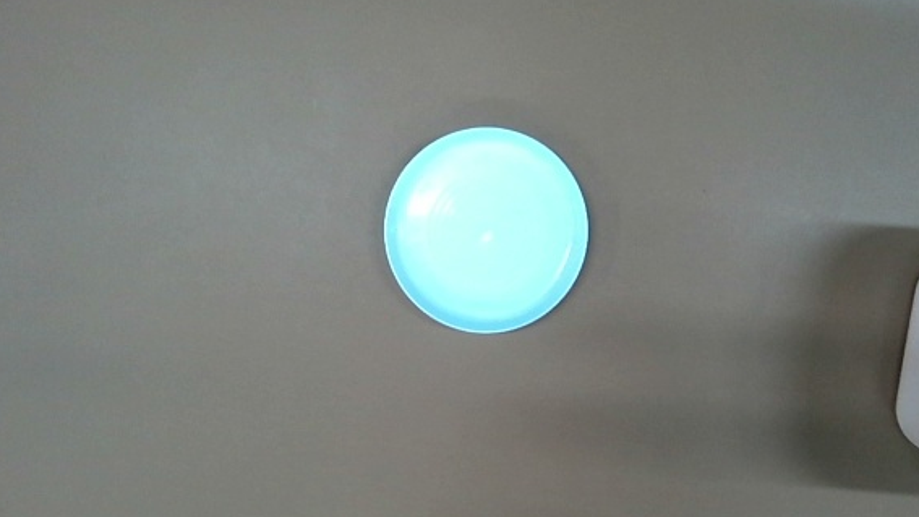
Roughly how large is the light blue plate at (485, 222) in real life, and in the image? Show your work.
Actual size ≈ 18.5 cm
Opposite edges: (486, 128), (486, 333)
Size in the image = 333 - 128 = 205 px
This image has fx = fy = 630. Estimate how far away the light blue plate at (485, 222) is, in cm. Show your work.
Distance = focal length × actual size / size in the image = 630 × 18.5 / 205 = 56.9 cm
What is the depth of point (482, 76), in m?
0.572
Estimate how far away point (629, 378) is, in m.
0.605
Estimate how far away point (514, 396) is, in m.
0.609
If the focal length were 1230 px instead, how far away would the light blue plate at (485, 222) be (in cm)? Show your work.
Distance = focal length × actual size / size in the image = 1230 × 18.5 / 205 = 111.0 cm
